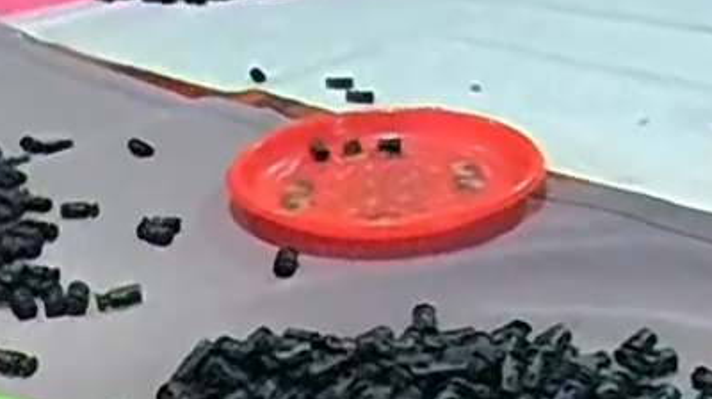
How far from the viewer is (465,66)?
113.3 cm

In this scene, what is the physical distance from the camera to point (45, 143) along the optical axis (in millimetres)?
1016

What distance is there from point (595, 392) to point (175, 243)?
353 millimetres

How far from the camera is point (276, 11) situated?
4.750 ft

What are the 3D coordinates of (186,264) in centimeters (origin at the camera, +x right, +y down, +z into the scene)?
(-11.6, 4.4, 74.3)

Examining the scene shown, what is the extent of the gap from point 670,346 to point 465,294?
13.0 centimetres

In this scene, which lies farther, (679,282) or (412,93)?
(412,93)

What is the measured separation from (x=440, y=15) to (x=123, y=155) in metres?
0.47

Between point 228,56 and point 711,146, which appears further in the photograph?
point 228,56

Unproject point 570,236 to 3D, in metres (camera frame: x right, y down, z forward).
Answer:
(0.146, 0.025, 0.735)

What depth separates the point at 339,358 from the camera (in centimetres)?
56.4

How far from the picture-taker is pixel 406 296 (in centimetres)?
65.8

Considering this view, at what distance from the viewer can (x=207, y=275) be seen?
28.75 inches

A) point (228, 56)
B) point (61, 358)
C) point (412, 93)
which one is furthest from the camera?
point (228, 56)

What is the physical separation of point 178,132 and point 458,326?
16.47 inches

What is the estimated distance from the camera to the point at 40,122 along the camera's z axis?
1.06 meters

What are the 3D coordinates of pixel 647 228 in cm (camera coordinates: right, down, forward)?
(19.9, 2.0, 73.7)

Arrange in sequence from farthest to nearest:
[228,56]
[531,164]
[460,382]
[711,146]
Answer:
[228,56] > [711,146] > [531,164] > [460,382]

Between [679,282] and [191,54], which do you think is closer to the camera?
[679,282]

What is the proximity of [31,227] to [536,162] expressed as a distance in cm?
38.0

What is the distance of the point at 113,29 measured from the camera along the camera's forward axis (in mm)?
1609

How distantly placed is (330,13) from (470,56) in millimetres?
304

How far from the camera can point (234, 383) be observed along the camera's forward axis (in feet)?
1.85
